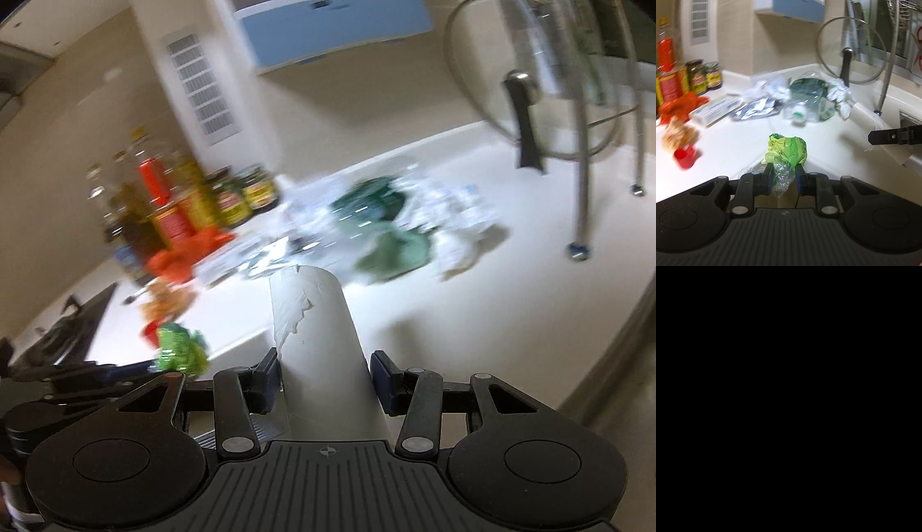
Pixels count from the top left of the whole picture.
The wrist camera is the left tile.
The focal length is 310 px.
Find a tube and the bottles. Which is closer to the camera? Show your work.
Tube: at (316, 328), depth ≈ 13.2 cm
Bottles: at (164, 205), depth ≈ 52.0 cm
Depths: 13.2 < 52.0
Answer: tube
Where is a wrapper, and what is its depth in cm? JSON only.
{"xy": [180, 348], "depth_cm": 22.0}
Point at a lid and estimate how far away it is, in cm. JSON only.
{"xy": [529, 82], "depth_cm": 30.7}
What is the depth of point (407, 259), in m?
0.314
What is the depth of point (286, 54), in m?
0.320
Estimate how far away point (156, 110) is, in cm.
61.4
